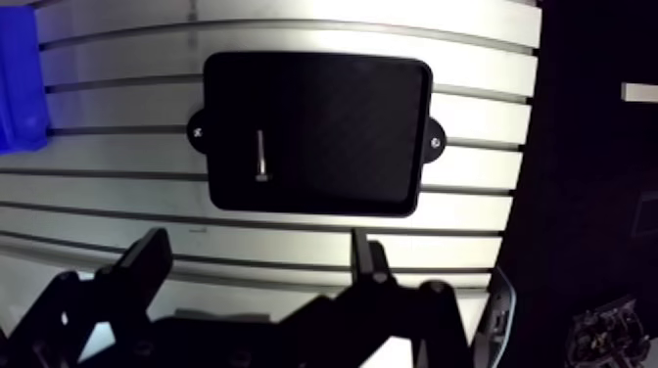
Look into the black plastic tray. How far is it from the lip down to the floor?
Approximately 10 millimeters.
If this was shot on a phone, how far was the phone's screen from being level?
Approximately 22 degrees.
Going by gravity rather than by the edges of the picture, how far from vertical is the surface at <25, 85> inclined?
Approximately 2 degrees.
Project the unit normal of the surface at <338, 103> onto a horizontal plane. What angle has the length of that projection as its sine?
Approximately 1 degree.
